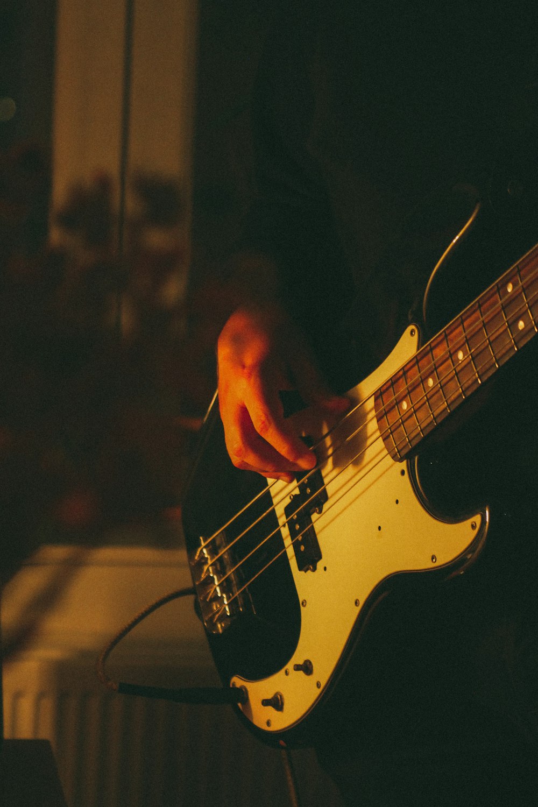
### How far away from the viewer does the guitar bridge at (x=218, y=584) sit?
It's about 84.2 cm away.

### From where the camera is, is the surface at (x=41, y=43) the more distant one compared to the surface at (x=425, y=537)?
Yep.

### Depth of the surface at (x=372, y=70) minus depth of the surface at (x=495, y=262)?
It's 15.2 cm farther away.

